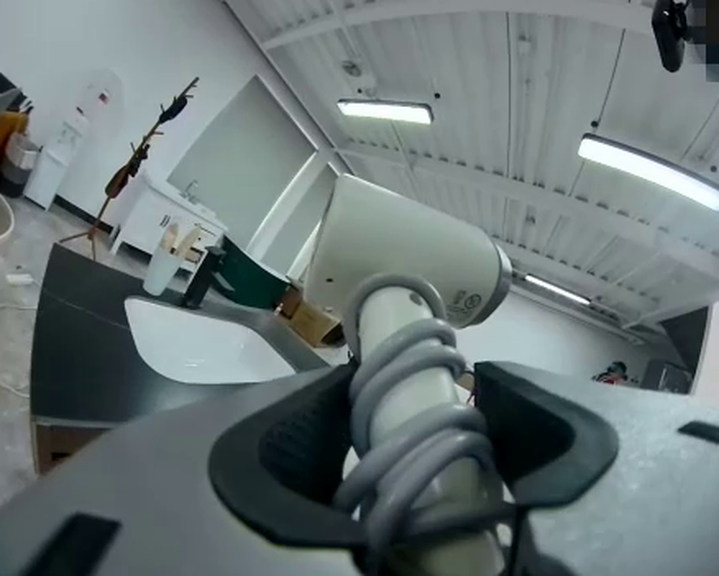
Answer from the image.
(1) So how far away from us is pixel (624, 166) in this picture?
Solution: ~0.91 m
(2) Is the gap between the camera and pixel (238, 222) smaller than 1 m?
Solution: no
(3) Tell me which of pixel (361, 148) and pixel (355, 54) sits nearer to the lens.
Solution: pixel (355, 54)
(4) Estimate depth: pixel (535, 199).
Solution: ~2.07 m
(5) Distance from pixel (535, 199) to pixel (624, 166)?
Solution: ~1.17 m
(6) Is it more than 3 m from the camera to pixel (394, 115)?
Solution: no
